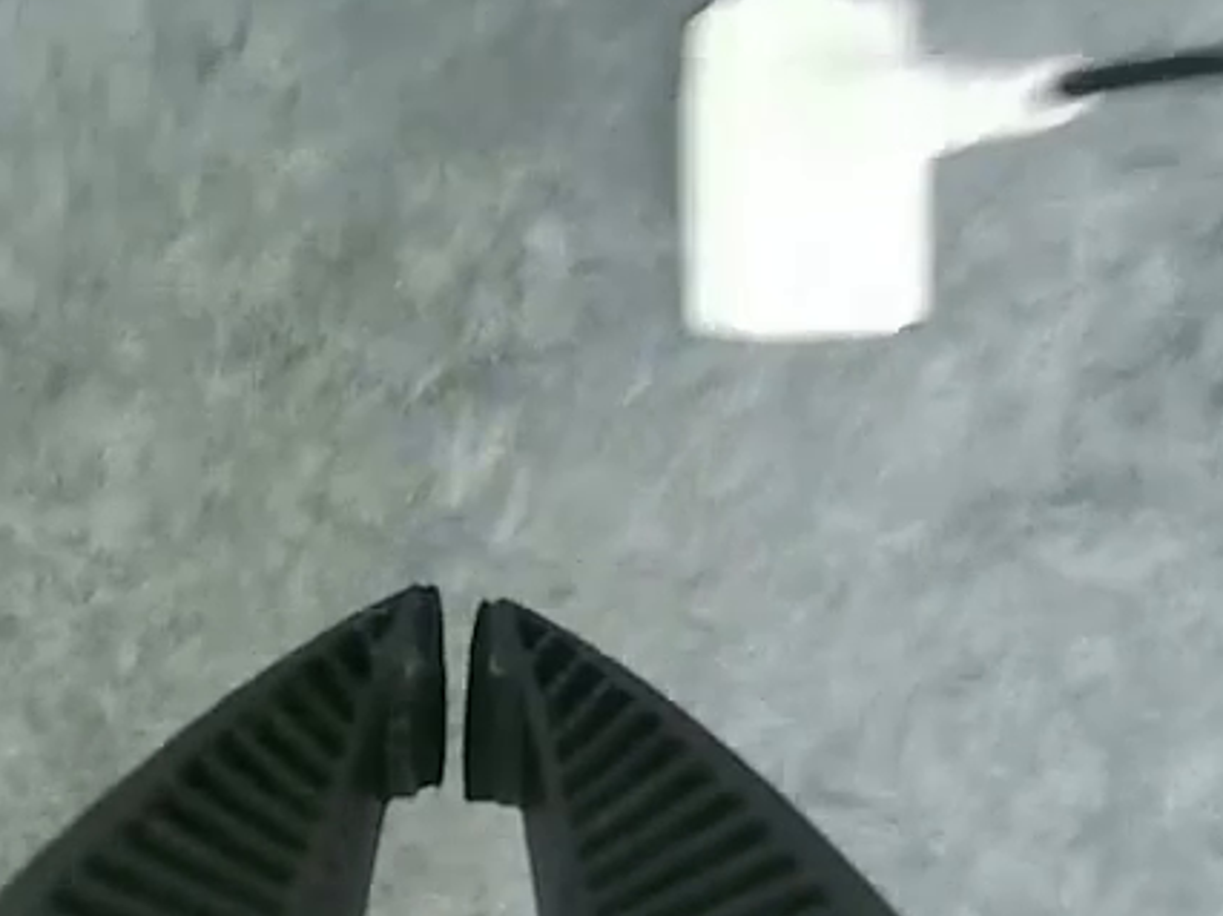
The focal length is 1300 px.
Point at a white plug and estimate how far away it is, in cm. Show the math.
Location: (813, 110)
Endpoints: (739, 337), (917, 12)
Apparent span = √((917 − 739)² + (337 − 12)²) = 371 px
True span ≈ 5.5 cm
Depth = focal length × true span ÷ apparent span = 1300 × 5.5 ÷ 371 = 19.3 cm
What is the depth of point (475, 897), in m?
0.219
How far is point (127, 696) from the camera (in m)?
0.209
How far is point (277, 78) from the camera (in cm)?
19.4
